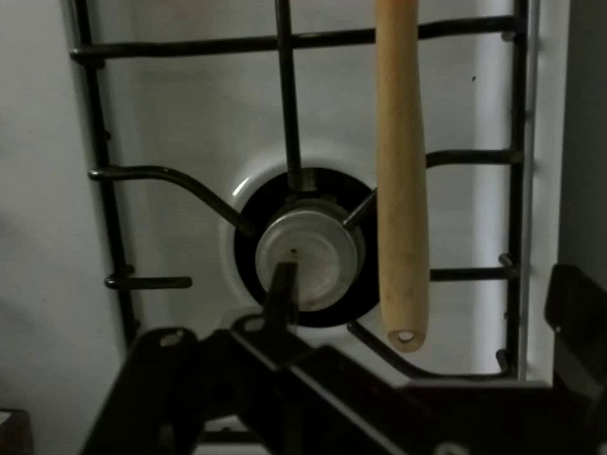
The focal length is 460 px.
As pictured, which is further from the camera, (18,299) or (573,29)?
(18,299)

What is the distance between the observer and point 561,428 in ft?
0.266

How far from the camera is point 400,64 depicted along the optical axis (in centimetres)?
19.5

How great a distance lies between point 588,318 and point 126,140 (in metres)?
0.253

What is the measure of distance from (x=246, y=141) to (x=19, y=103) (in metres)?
0.124

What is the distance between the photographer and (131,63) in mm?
274

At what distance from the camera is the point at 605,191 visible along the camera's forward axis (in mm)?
278

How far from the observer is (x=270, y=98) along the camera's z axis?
0.271 m

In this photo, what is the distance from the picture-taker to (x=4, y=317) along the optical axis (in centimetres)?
29.8

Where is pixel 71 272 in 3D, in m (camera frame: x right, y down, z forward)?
(-0.137, 0.027, 0.286)

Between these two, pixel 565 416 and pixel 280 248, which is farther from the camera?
pixel 280 248

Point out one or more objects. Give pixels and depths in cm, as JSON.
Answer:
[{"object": "burner cap", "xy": [308, 259], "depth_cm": 27.2}]

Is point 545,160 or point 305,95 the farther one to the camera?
point 305,95

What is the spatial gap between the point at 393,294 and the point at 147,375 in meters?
0.137

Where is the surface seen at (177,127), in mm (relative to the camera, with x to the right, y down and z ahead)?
(-74, -60, 282)

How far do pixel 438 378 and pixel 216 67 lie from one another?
0.221 metres

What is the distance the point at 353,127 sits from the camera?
26.8 cm

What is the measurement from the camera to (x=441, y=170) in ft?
0.876
